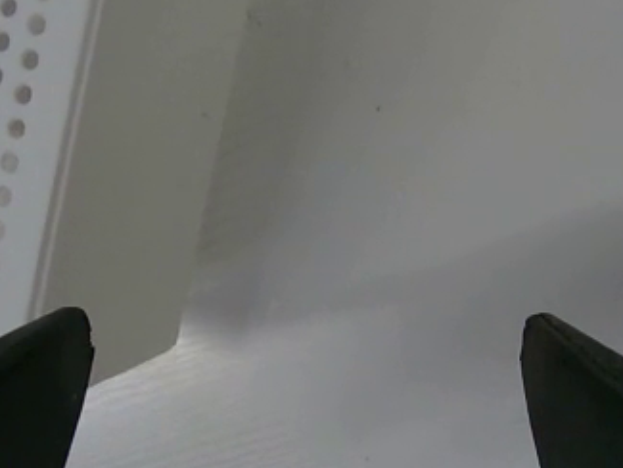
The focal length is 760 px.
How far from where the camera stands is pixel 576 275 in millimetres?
356

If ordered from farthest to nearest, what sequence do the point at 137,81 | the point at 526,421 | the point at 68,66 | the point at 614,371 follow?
the point at 526,421 > the point at 137,81 > the point at 68,66 > the point at 614,371

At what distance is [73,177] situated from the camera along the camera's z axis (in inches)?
8.14

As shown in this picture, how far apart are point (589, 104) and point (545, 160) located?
35mm

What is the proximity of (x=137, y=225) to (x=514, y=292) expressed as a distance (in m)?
0.186

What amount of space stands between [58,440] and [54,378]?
1.2 centimetres

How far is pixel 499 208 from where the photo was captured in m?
0.361

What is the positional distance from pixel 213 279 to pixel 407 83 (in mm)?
135

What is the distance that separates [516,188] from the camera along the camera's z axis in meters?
0.361

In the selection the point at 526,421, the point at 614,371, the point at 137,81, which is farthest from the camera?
the point at 526,421

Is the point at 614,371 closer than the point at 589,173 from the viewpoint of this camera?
Yes

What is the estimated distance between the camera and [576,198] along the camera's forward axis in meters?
0.359

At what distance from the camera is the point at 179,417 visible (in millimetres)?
365

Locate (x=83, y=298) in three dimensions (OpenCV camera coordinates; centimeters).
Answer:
(-6.9, 2.0, 23.1)

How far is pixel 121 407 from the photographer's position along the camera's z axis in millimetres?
367

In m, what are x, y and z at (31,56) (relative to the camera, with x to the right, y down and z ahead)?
(-0.075, -0.047, 0.202)

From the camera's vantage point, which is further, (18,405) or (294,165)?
(294,165)

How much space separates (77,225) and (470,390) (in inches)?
8.40

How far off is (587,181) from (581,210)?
0.56 inches

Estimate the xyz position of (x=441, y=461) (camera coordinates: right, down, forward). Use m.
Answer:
(0.062, 0.107, 0.354)

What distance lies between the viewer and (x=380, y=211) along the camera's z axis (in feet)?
1.197

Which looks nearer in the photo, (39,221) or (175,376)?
(39,221)

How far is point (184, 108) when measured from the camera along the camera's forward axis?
11.24 inches
